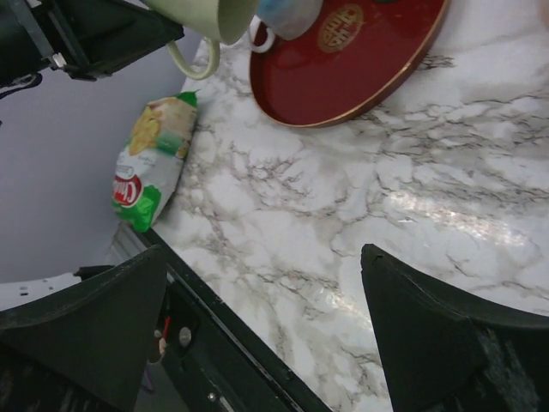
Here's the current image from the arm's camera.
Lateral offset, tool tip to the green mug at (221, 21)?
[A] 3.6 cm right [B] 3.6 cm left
[B] 3.6 cm left
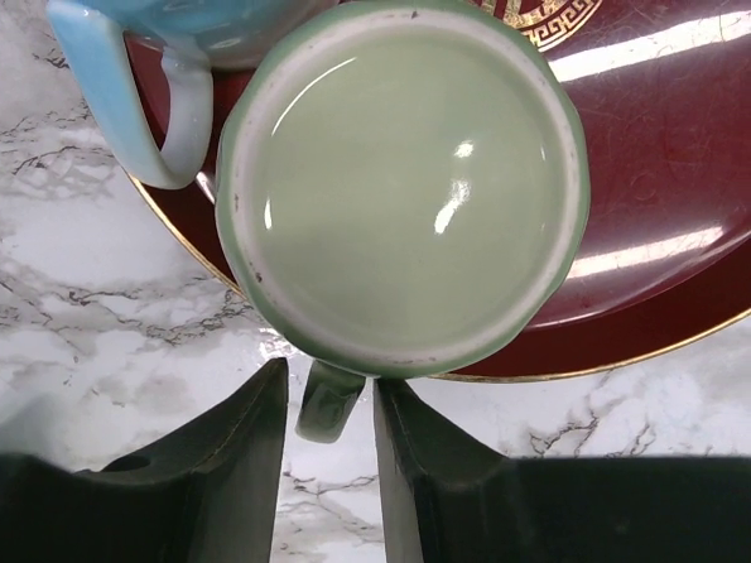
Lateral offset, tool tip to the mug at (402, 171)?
1.7 cm right
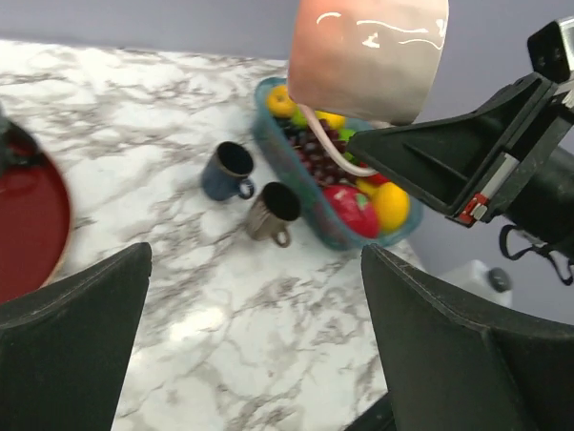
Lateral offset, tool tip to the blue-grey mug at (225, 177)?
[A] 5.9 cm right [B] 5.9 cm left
[B] 5.9 cm left
